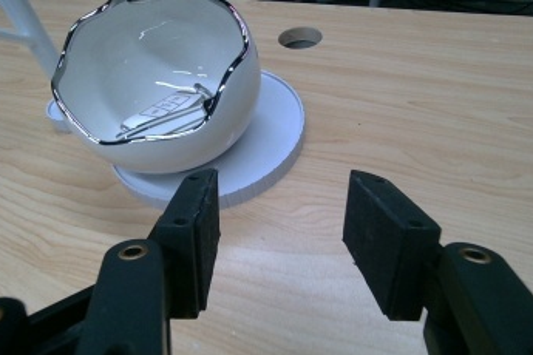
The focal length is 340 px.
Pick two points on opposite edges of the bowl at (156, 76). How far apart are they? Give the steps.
Real size ≈ 13.1 cm
Edges: (51, 87), (258, 87)
Size in the image = 258 − 51 = 207 px
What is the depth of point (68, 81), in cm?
22.7
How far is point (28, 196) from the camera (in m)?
0.277
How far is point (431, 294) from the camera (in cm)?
7.3
